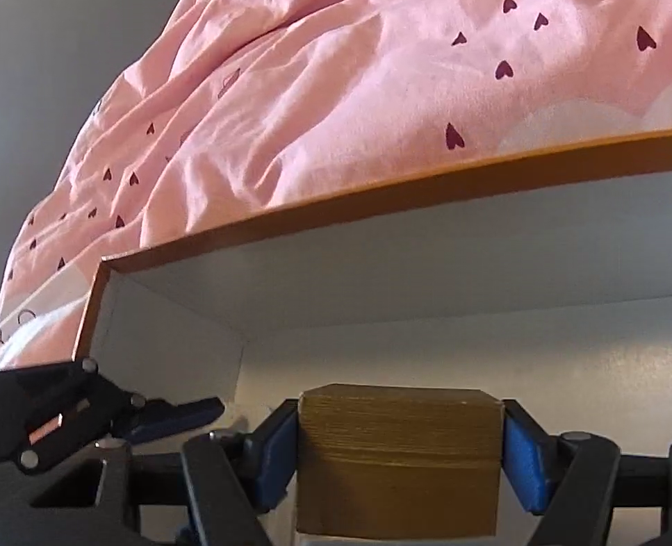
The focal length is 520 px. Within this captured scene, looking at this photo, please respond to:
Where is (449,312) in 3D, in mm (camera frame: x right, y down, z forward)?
(54, 19, 246)

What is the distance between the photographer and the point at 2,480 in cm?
17.2

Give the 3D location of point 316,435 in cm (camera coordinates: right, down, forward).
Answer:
(-0.6, 4.1, 12.8)

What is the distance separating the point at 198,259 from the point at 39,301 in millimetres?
322

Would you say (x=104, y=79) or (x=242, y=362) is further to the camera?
(x=104, y=79)

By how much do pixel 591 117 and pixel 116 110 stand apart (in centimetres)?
56.0

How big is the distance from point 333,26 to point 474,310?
307 mm

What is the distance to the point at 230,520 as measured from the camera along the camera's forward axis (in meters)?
0.07

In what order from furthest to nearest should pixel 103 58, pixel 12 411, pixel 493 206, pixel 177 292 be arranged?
pixel 103 58
pixel 177 292
pixel 12 411
pixel 493 206

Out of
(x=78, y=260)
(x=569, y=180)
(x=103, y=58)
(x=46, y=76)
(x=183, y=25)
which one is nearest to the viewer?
(x=569, y=180)

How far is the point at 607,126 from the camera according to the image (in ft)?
0.73

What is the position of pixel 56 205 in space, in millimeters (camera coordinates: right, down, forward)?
(-321, -77, 531)

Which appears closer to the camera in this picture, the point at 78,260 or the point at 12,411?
the point at 12,411

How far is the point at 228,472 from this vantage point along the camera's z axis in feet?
0.27

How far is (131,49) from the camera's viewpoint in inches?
60.78

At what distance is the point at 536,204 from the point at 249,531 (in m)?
0.13

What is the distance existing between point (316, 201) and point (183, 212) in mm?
243

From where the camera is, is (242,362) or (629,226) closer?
(629,226)

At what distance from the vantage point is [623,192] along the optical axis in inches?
5.41

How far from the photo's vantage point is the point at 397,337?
0.870 feet

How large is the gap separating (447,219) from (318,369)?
0.14 m

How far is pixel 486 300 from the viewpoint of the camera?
228mm

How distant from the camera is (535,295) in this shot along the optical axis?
0.702 feet
